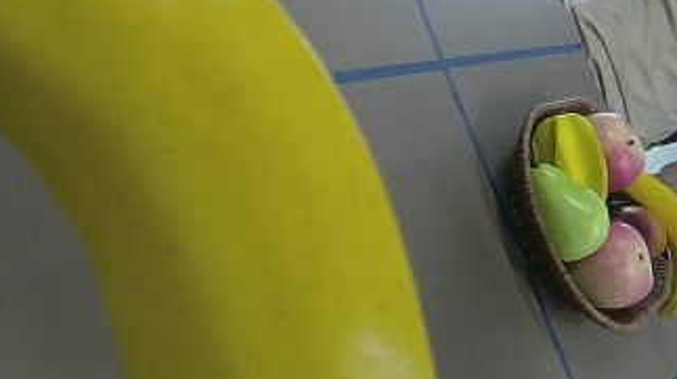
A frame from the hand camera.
To place the banana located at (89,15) at the round woven wicker basket located at (527,220), would a person move it down or up in the picture?
Down
compared to the banana, is the round woven wicker basket located at (527,220) closer to or farther from the camera?
Farther
Would getting the banana to the green pear involve moving it closer to the camera or farther from the camera?
Farther
Compared to the round woven wicker basket located at (527,220), is the banana more to the left or to the right in this photo?
Left
Looking at the picture, would you say the green pear is left or right of the banana?
Right
